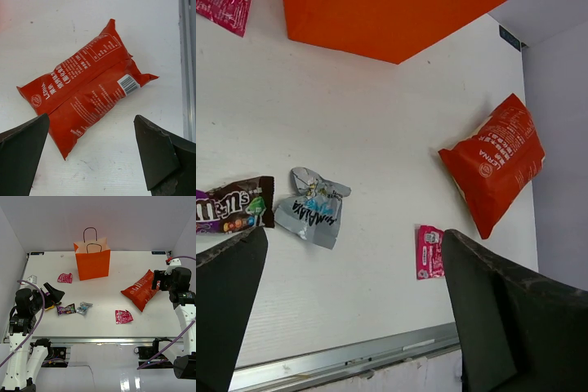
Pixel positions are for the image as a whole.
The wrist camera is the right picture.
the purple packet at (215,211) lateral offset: 5.6 inches to the left
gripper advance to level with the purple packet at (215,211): 4.3 inches
